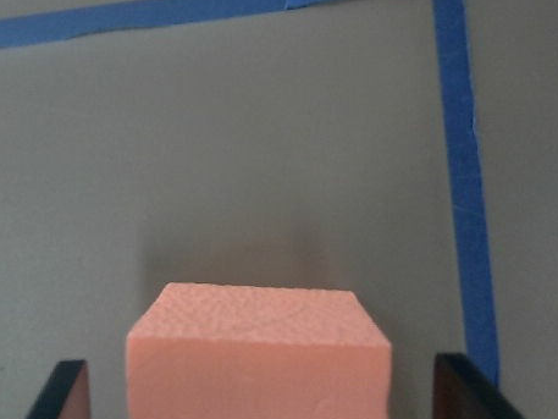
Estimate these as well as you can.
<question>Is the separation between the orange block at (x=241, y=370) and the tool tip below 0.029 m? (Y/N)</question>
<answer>N</answer>
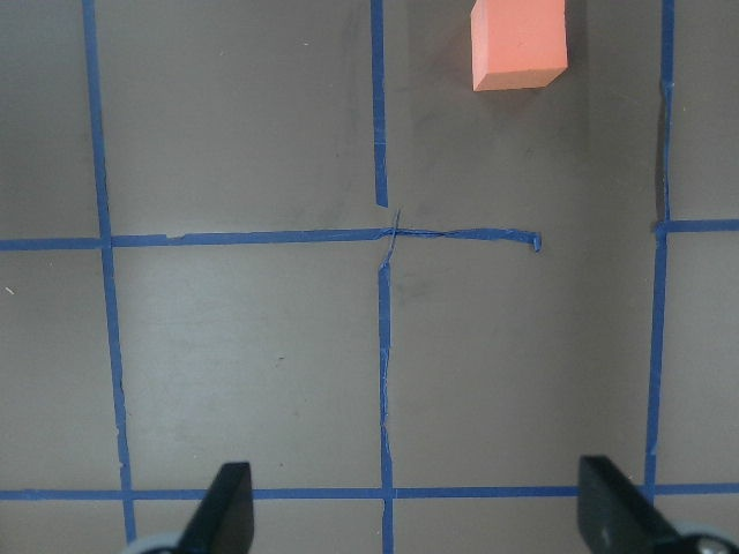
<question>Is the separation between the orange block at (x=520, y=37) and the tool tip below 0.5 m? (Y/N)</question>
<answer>Y</answer>
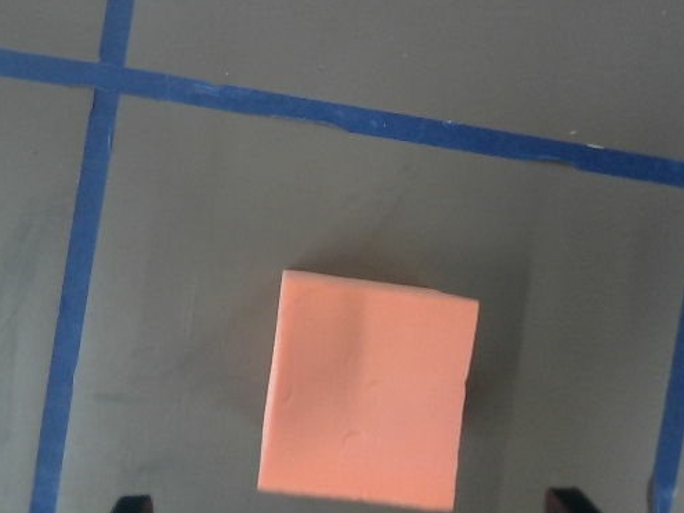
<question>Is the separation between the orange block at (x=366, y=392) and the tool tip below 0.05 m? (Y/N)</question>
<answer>Y</answer>
